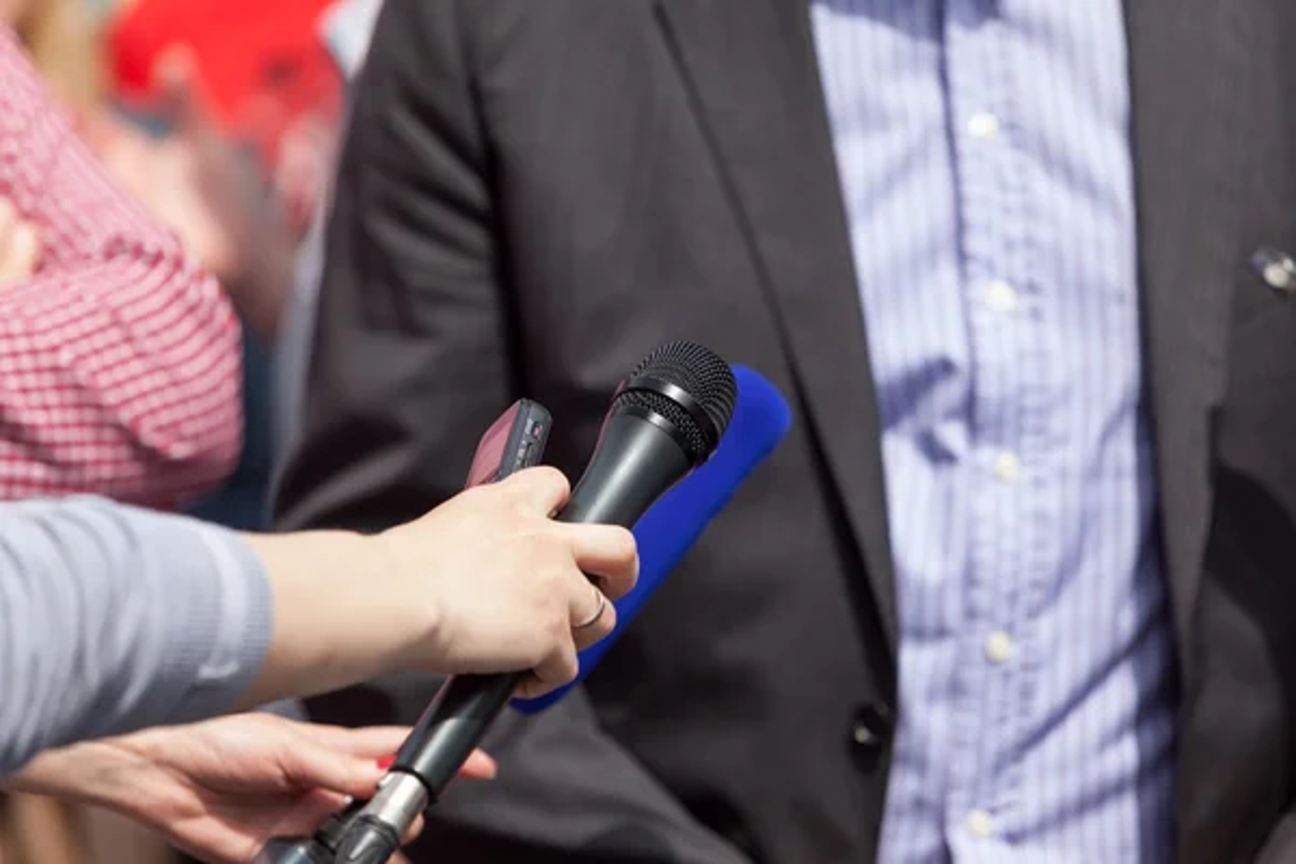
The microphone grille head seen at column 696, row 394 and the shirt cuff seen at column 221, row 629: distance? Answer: around 26 centimeters
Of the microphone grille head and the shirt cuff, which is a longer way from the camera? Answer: the microphone grille head
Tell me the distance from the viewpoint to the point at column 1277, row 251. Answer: around 160 centimeters
